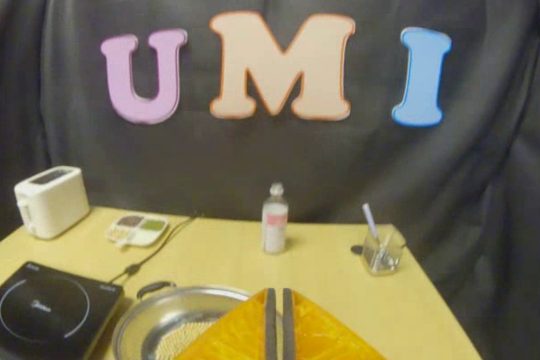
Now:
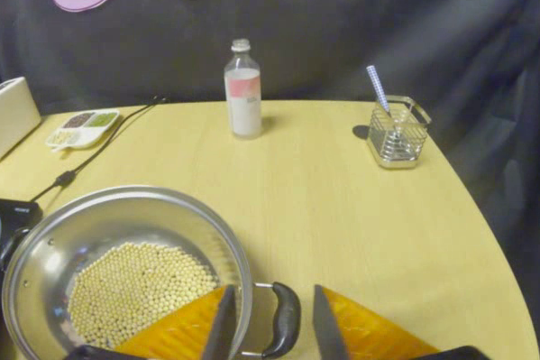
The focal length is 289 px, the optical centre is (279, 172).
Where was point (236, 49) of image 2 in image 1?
[273, 191]
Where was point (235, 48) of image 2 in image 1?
[273, 190]
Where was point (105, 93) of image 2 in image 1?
[149, 197]
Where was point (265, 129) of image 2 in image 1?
[287, 248]
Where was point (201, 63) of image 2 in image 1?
[237, 187]
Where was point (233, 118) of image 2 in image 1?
[266, 241]
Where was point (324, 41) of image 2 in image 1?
[332, 178]
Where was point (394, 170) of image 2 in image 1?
[380, 276]
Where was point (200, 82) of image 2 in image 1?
[235, 203]
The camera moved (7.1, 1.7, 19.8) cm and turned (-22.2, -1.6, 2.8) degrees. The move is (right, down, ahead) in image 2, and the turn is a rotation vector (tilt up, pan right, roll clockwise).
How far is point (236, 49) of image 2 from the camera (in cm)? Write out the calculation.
In image 1: (273, 191)
Lens distortion: too large to triangulate
Estimated depth ≈ 43.1 cm
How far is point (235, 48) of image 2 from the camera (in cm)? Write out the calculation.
In image 1: (273, 190)
Lens distortion: too large to triangulate
Estimated depth ≈ 43.1 cm
